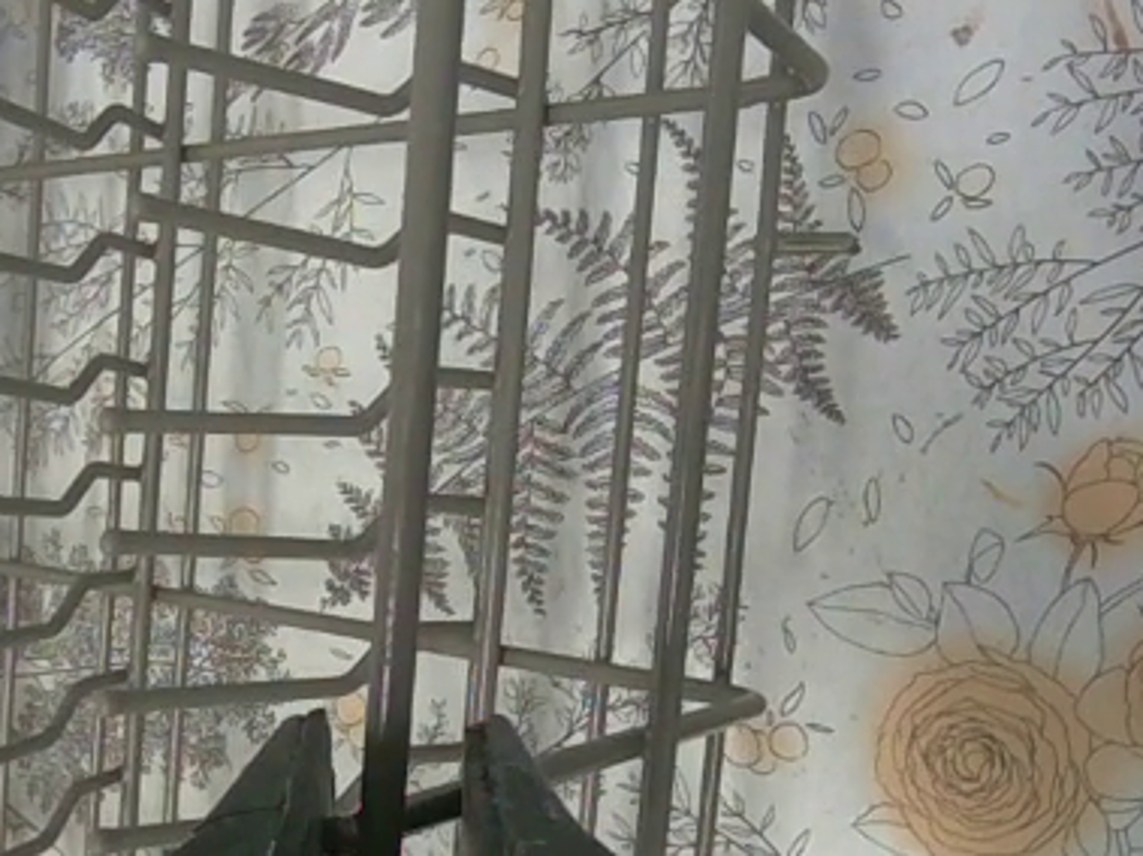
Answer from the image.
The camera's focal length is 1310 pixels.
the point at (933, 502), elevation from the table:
0.000 meters
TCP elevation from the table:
0.150 meters
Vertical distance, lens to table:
0.271 meters
